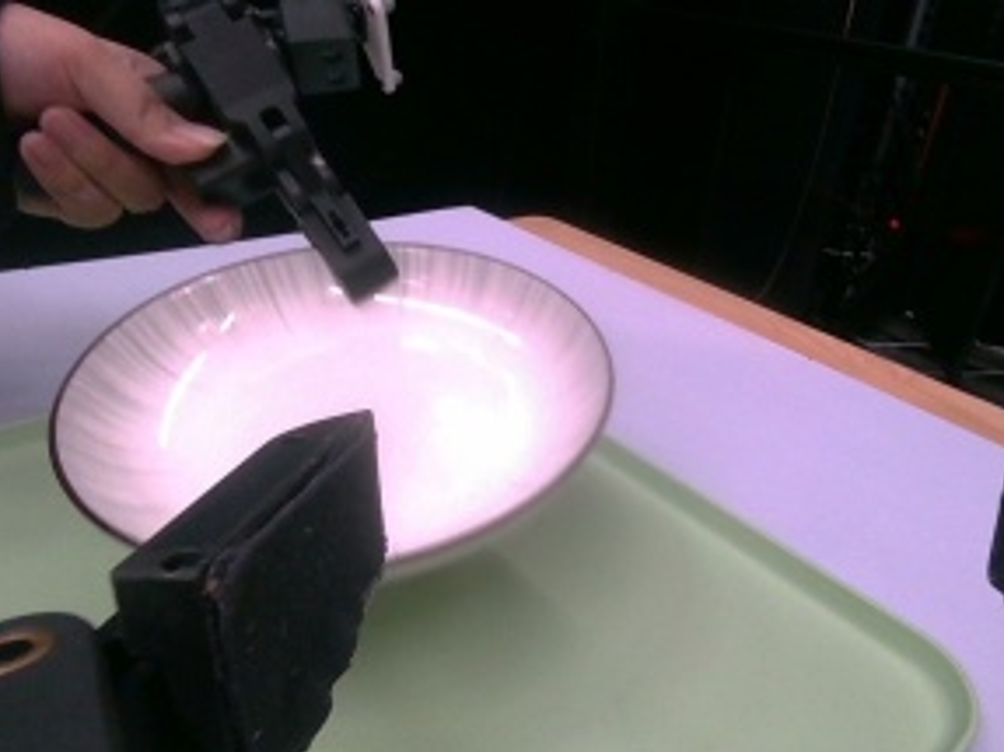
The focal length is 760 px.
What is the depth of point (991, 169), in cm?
192.0
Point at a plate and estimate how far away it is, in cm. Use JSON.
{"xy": [250, 355], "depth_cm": 30.9}
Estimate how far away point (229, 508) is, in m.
0.072
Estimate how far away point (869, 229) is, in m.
2.133
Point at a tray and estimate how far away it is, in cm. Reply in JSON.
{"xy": [624, 680], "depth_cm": 27.9}
